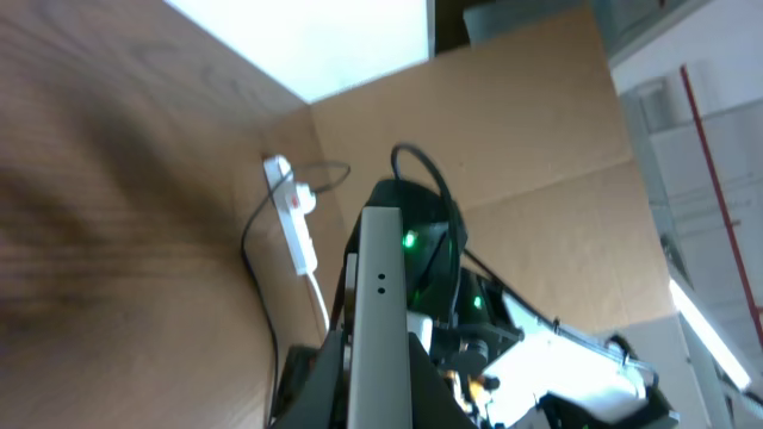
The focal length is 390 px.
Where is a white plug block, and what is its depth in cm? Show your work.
Pixel: (292, 196)
Edge pixels: (280, 156), (316, 268)
Apparent span = √((316 - 280)² + (268 - 156)²) = 118 px
Real span ≈ 20.8 cm
Depth = focal length · real span / apparent span = 390 · 20.8 / 118 = 68.7 cm
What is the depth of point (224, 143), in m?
0.562
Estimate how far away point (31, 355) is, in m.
0.239
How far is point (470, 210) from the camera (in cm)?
102.1
